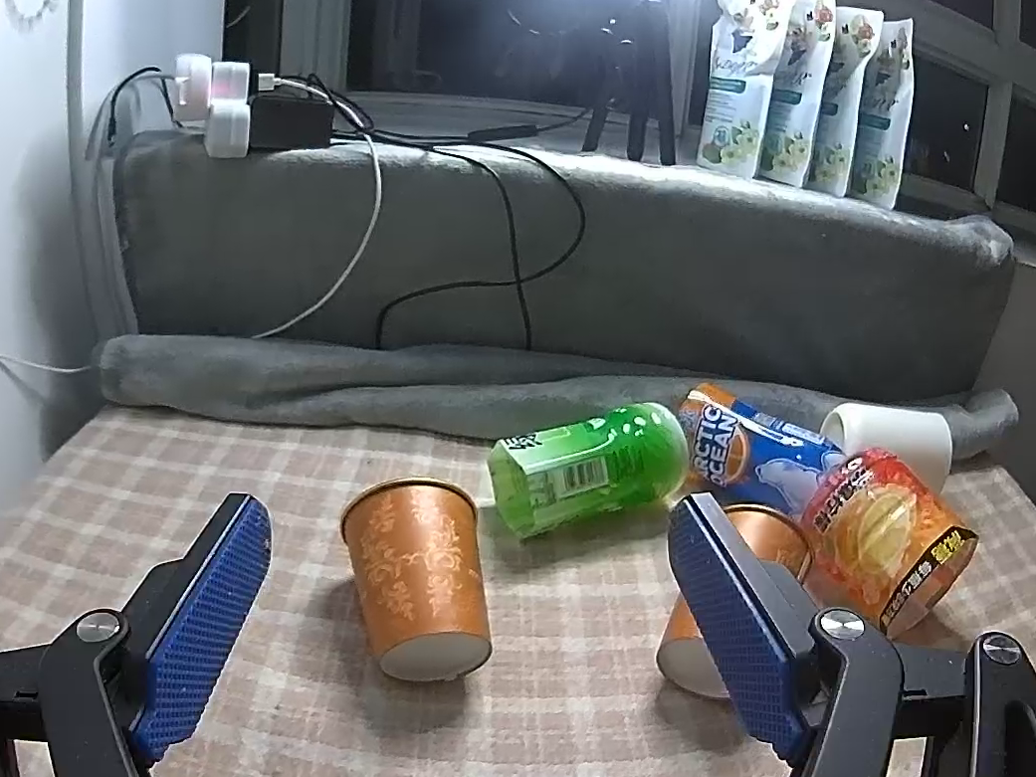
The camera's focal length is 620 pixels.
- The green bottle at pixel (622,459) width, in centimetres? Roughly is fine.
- 6 centimetres
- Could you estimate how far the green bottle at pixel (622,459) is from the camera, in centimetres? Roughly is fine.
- 36 centimetres
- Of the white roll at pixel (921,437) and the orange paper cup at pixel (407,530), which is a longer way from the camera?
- the white roll
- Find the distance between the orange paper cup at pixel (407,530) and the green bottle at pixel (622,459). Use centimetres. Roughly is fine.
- 15 centimetres
